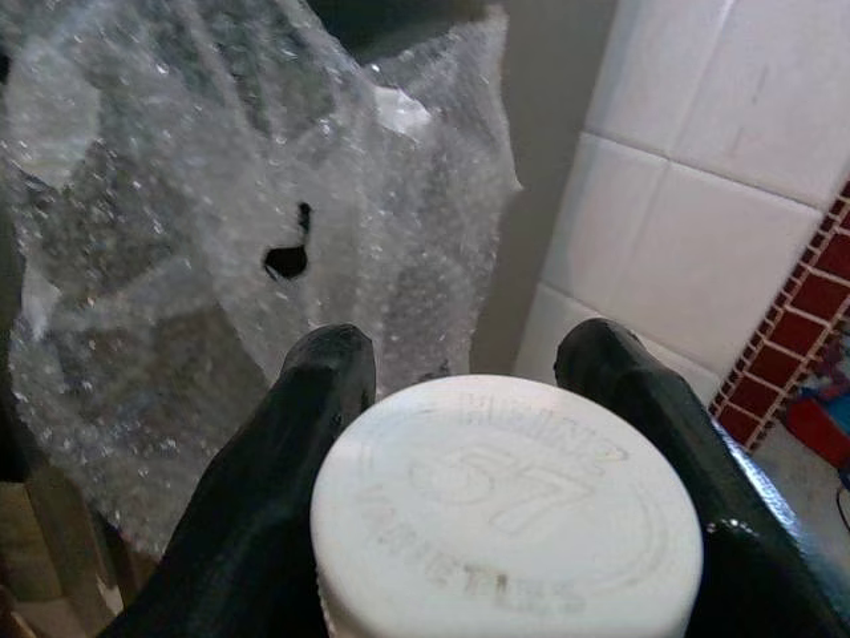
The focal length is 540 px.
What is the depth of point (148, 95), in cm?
22.7
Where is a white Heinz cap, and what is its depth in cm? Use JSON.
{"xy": [488, 505], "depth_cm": 5.8}
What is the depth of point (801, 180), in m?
0.555
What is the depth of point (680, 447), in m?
0.066
